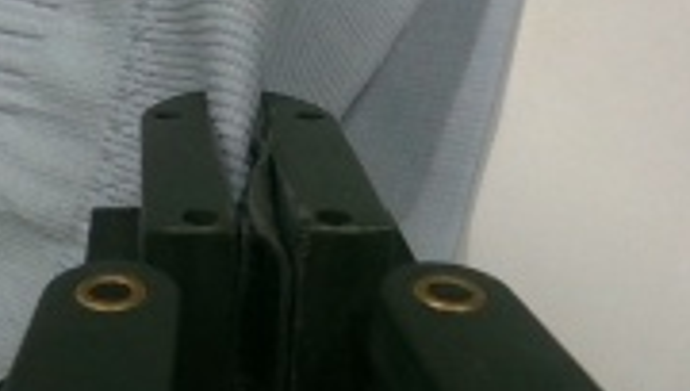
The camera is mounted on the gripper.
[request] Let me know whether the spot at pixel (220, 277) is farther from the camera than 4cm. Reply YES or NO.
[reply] YES
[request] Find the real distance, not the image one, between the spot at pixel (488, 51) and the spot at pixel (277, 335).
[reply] ~7.2cm
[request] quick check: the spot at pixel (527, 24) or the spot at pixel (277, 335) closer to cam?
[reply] the spot at pixel (277, 335)
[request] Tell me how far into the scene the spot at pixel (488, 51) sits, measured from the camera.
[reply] ~14.3cm
